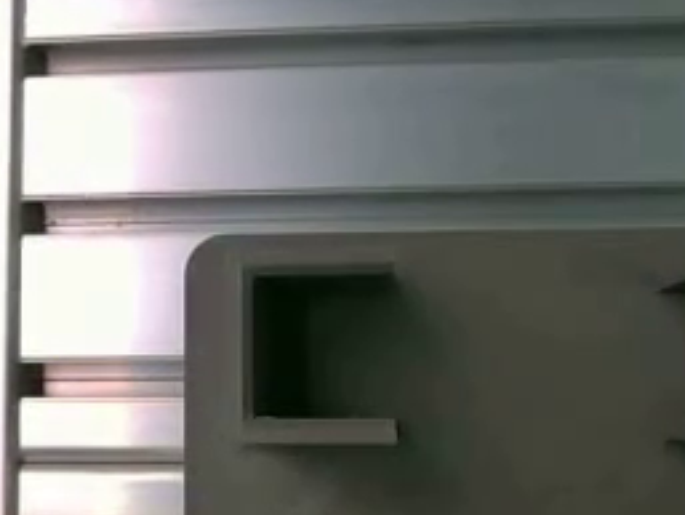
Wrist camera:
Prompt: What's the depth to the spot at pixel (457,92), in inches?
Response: 10.1 inches

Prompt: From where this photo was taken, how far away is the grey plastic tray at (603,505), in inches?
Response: 9.6 inches

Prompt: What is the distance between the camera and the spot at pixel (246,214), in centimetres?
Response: 25.6 centimetres

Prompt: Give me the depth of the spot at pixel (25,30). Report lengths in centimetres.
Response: 25.9 centimetres

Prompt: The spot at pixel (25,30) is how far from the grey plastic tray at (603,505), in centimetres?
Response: 17.9 centimetres

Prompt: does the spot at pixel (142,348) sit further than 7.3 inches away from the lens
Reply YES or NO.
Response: YES

